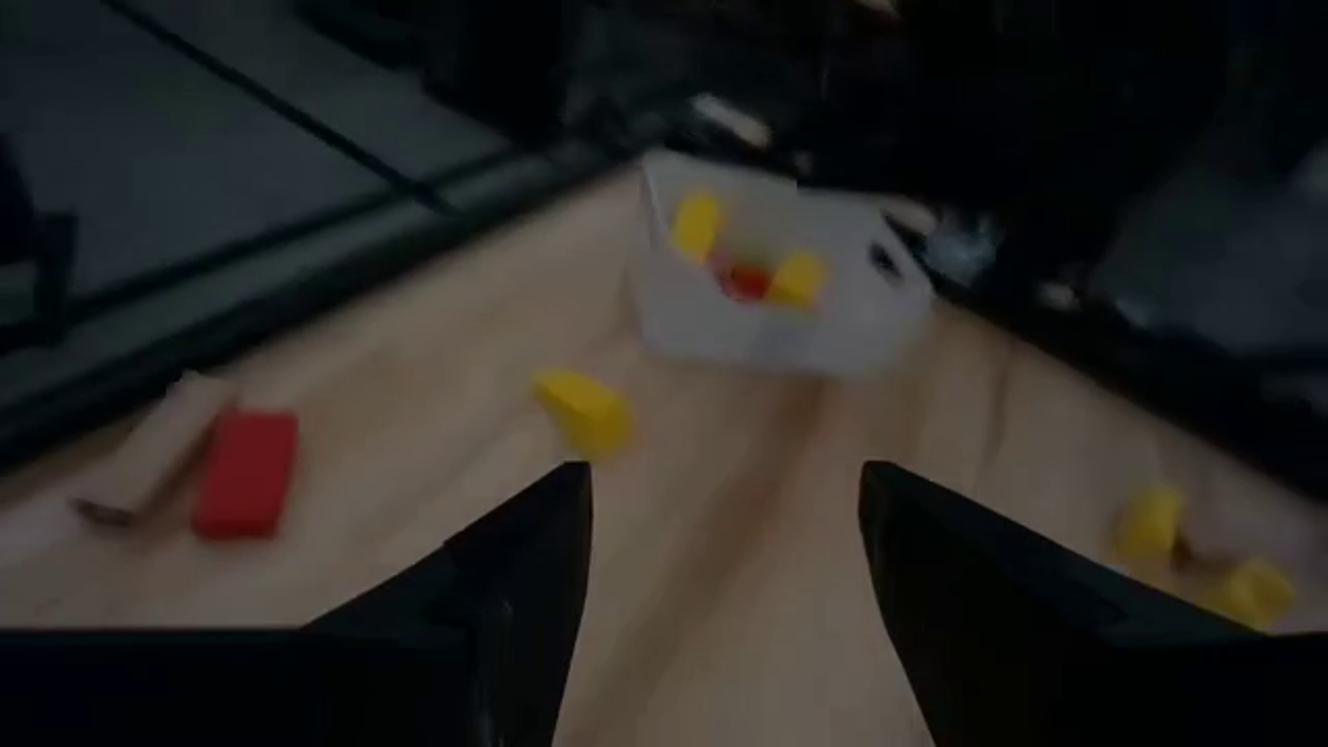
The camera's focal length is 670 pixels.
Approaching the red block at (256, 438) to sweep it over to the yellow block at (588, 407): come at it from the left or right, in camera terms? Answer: left
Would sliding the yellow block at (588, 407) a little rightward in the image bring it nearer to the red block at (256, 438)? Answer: no
